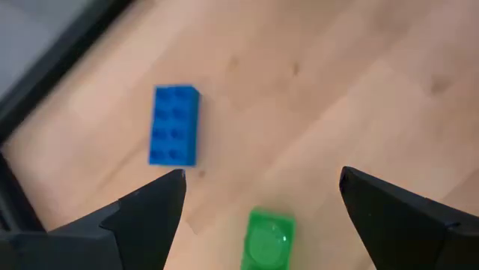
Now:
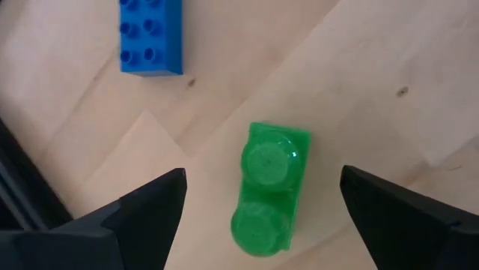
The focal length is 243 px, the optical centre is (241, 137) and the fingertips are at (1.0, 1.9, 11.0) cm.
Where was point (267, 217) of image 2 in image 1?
out of view
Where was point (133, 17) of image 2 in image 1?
[162, 125]
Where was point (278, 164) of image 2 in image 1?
[273, 250]
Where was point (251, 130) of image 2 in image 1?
[251, 217]
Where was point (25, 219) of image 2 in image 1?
out of view
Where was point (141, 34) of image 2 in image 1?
[167, 137]
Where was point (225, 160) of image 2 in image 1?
[228, 240]
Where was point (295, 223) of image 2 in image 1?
out of view
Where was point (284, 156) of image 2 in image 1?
[276, 241]
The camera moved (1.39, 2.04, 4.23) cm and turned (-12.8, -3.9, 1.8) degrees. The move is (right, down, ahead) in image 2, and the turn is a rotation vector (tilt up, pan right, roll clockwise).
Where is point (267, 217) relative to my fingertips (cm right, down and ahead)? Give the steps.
Same point in image 1: out of view, so can't triangulate
Depth by eye ≈ 11.1 cm
Right of the camera = (x - centre x) * depth / focal length = (267 - 241) * 11.1 / 243 = 1.2 cm
Down from the camera = (y - centre y) * depth / focal length = (217 - 137) * 11.1 / 243 = 3.7 cm
From the fingertips = (right, down, depth) - fingertips = (1.2, 3.7, 11.1) - (1.0, 1.9, 11.0) = (0.2, 1.8, 0.1) cm
If I closed now, would that point be between the fingertips? maybe
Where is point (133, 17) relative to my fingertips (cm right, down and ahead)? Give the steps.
Same point in image 1: (162, 125)
Lens distortion: small
Corrected for the turn = (162, 125) rotated by (12.8, 3.9, -1.8) degrees = (176, 72)
Shift in y = 72 - 17 = 55 px
Pixels from centre = 72 - 137 = -65 px
Depth = (focal length * move down - pixels from centre * move ahead) / shift = (243 * 2.04 - (-65) * 4.23) / 55 = (495.72 - (-274.95)) / 55 = 770.67 / 55 = 14.0 cm
Right of the camera = (x - centre x) * depth / focal length = (133 - 241) * 14.0 / 243 = -6.2 cm
Down from the camera = (y - centre y) * depth / focal length = (17 - 137) * 14.0 / 243 = -6.9 cm
From the fingertips = (right, down, depth) - fingertips = (-6.2, -6.9, 14.0) - (1.0, 1.9, 11.0) = (-7.2, -8.8, 3.0) cm
If I closed now, would that point be between the fingertips? no
